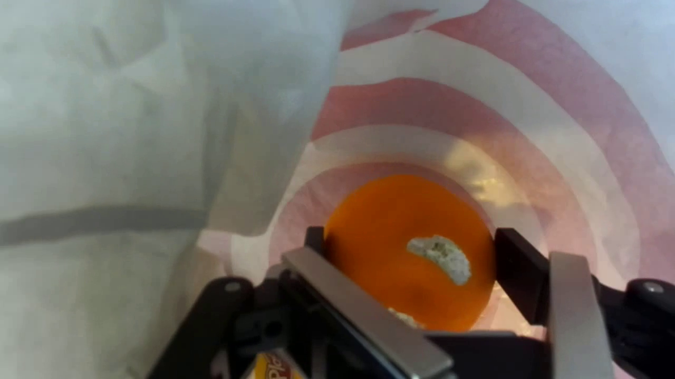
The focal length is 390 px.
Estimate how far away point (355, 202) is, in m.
0.158
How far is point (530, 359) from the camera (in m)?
0.087
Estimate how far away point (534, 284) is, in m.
0.131
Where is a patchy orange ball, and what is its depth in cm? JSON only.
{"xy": [398, 229], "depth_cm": 14.6}
